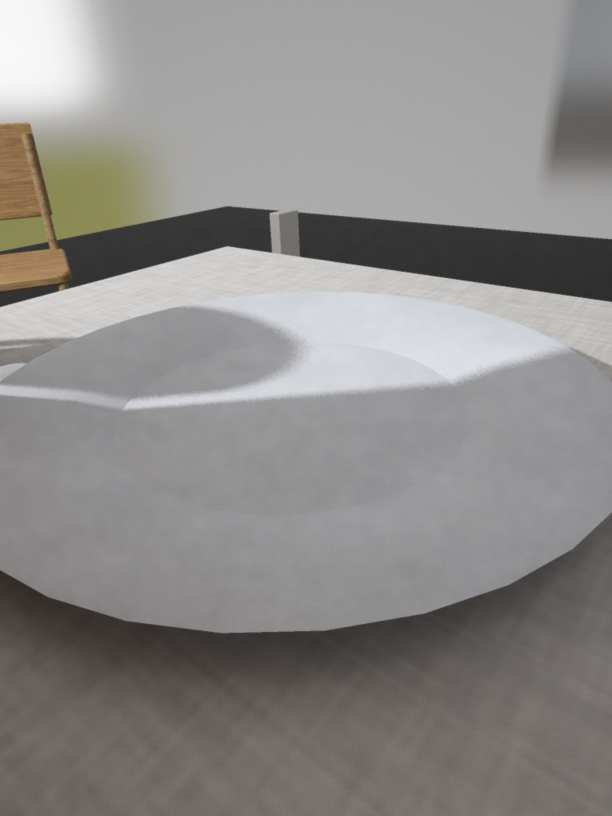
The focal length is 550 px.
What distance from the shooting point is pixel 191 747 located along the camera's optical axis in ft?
0.368

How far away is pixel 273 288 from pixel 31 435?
23.6 cm

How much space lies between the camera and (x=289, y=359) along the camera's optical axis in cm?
27.6

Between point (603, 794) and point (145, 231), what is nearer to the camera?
point (603, 794)

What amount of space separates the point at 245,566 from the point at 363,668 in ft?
0.121

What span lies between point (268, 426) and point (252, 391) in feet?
0.109

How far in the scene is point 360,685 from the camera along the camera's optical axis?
122mm

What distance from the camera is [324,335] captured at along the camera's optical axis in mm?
299

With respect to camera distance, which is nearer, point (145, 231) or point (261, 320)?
point (261, 320)

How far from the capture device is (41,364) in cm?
25.4

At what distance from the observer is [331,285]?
40.5cm

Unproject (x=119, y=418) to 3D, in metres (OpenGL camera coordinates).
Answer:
(-0.077, -0.004, -0.228)

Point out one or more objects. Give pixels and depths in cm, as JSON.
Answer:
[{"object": "plate", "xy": [298, 461], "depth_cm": 19.5}]

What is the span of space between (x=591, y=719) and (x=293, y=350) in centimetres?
20.8

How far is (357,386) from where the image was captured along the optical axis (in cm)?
24.6

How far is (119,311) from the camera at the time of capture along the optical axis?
37.0 cm

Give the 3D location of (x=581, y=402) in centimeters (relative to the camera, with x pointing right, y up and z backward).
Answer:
(10.2, 0.2, -20.5)

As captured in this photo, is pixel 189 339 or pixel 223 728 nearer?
pixel 223 728
